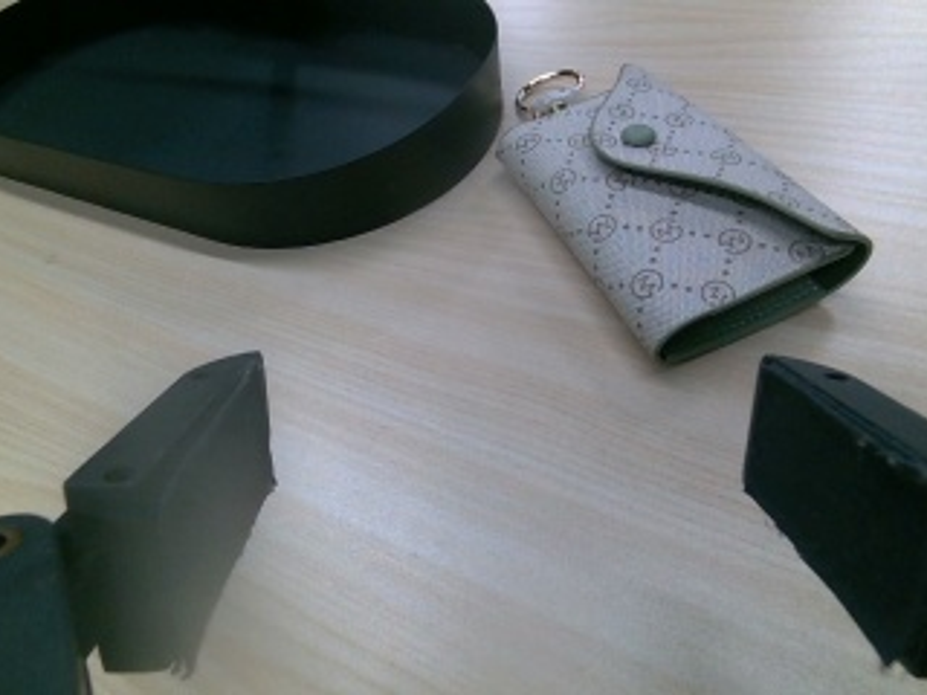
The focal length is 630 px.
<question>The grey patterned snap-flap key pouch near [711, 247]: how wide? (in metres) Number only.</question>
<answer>0.060</answer>
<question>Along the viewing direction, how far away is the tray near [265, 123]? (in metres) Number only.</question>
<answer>0.278</answer>
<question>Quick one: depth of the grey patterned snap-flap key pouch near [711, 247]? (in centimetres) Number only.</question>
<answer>16.9</answer>
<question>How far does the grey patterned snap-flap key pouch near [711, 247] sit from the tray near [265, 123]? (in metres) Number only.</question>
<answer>0.201</answer>
